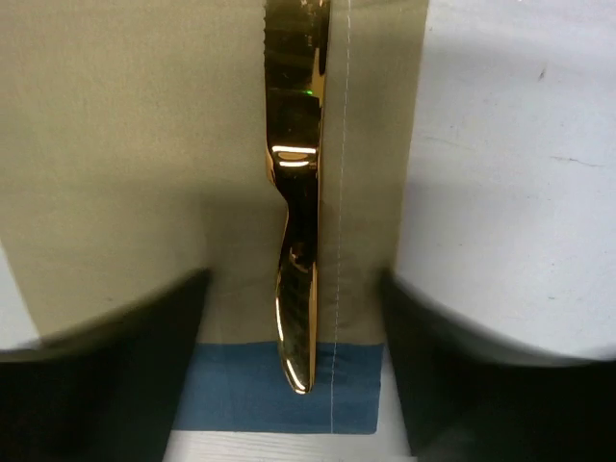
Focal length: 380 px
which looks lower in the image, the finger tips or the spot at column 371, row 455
The spot at column 371, row 455 is lower in the image.

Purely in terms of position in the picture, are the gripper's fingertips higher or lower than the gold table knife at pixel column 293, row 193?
In the picture, the gripper's fingertips appear lower than the gold table knife at pixel column 293, row 193.

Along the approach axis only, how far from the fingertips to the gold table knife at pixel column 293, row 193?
14 mm ahead.

